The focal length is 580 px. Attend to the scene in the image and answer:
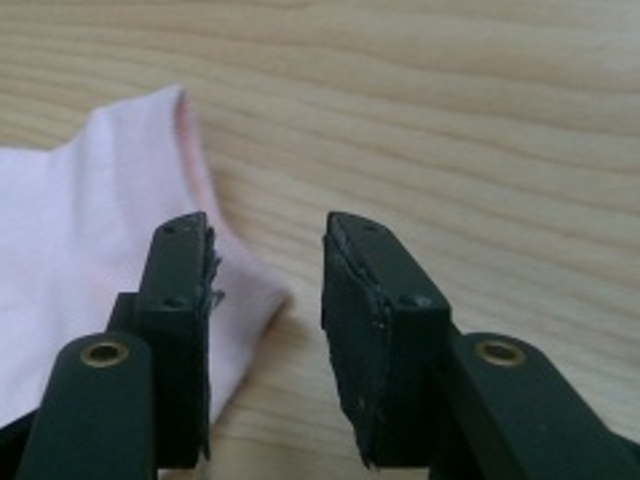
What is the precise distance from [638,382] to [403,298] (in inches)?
2.45

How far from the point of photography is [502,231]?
0.133m

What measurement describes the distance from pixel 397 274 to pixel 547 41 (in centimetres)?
10.1

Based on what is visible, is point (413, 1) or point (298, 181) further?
point (413, 1)

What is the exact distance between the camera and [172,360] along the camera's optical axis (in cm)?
6.9

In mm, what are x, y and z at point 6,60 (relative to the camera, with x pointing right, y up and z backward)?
(-114, 66, -196)

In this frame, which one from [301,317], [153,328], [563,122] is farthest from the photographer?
[563,122]

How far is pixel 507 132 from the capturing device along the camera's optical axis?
14.4 cm

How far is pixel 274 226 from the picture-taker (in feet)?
0.469

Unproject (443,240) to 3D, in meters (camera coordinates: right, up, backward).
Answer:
(0.026, 0.000, -0.134)

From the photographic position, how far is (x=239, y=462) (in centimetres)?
11.8

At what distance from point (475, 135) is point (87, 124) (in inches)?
3.99

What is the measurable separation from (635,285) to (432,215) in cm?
4.0

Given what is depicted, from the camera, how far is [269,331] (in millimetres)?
118

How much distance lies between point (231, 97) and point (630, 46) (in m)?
0.099

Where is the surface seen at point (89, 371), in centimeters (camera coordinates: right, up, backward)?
(-2.5, -1.4, -6.1)

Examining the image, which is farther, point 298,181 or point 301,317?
point 298,181

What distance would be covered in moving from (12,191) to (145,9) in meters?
0.081

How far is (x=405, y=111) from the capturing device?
6.01 inches

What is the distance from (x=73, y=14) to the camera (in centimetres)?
20.0

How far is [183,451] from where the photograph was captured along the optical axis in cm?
7.1

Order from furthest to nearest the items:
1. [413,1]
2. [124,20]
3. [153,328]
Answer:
[124,20], [413,1], [153,328]

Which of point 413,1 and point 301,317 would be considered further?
point 413,1
